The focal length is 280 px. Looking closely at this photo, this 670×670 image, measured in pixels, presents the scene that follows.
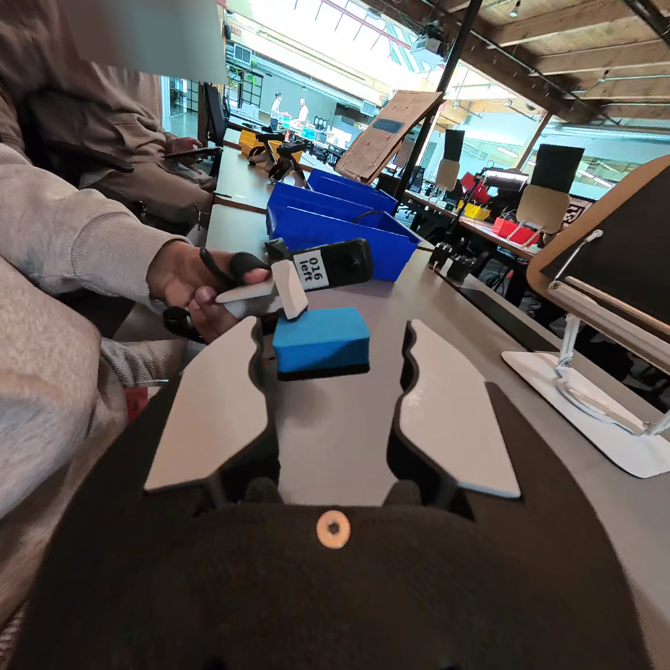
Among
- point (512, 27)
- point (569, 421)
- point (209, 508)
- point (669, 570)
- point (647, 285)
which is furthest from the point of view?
point (512, 27)

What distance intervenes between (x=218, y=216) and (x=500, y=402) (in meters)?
0.701

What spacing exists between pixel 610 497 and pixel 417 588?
0.394 m

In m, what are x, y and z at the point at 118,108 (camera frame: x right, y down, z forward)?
(-0.653, -0.684, 0.848)

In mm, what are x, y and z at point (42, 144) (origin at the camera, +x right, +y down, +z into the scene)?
(-838, -547, 806)

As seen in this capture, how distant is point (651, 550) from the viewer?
25.7 centimetres

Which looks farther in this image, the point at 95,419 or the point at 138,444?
the point at 95,419

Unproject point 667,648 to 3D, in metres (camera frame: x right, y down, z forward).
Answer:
(0.232, 0.218, 0.196)

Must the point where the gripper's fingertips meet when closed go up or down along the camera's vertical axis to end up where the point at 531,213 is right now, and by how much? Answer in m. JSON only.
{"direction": "up", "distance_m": 0.802}

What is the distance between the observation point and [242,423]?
0.075 metres

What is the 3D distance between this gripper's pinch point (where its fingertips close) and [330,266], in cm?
16.2

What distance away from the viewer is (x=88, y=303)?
12.67 inches

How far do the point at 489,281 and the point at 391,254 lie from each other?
181.1 cm

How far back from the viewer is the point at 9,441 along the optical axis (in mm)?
155

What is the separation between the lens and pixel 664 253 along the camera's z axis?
334mm

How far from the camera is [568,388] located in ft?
1.433

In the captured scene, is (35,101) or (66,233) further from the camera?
(35,101)

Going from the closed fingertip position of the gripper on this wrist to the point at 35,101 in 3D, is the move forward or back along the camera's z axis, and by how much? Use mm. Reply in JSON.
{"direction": "forward", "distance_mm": 606}

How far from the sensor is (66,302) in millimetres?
302

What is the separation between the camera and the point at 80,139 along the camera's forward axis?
83.2 centimetres

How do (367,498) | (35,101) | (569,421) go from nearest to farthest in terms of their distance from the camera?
1. (367,498)
2. (569,421)
3. (35,101)

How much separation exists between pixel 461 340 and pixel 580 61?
25.270ft

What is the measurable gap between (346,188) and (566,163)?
1535mm

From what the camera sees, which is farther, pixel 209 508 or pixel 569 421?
pixel 569 421

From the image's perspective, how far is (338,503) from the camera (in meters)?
0.211

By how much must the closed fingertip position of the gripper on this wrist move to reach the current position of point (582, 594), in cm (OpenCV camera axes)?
(4.1, 5.0, -9.9)
